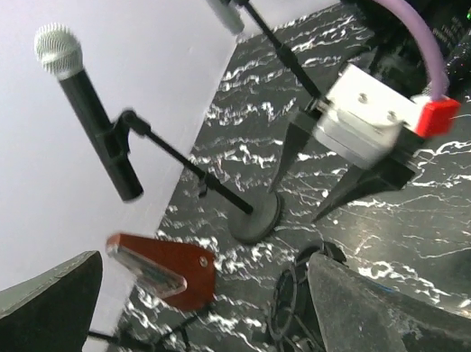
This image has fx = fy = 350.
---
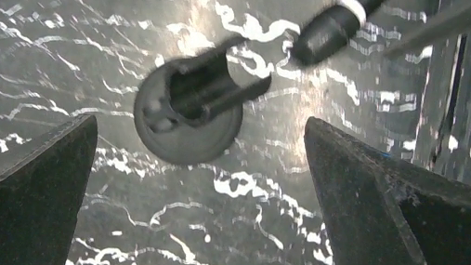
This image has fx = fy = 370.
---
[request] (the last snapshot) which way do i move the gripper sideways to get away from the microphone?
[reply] left
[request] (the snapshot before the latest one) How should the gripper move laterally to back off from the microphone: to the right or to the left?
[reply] right
